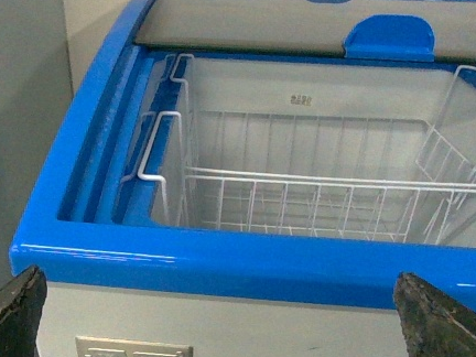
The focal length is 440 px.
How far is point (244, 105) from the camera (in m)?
0.736
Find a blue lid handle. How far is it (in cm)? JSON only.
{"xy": [395, 38], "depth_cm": 41.9}
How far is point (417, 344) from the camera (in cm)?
9.2
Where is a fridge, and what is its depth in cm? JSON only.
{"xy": [270, 150], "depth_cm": 77.5}
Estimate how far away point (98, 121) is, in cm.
32.7
